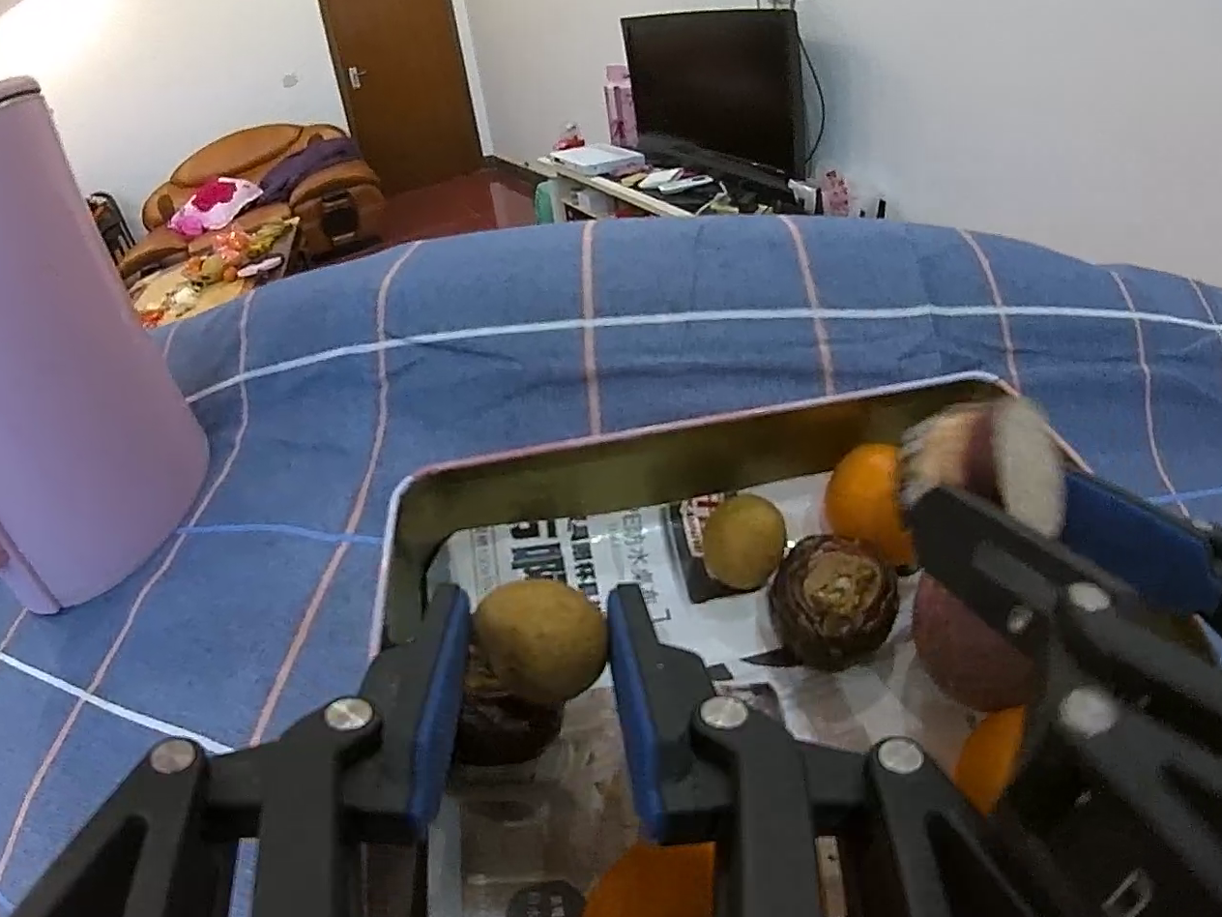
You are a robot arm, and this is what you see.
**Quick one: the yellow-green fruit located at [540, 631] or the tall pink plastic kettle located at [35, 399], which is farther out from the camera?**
The tall pink plastic kettle

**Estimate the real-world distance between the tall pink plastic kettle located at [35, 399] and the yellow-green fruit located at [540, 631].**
8.3 in

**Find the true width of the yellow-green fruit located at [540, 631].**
0.9 in

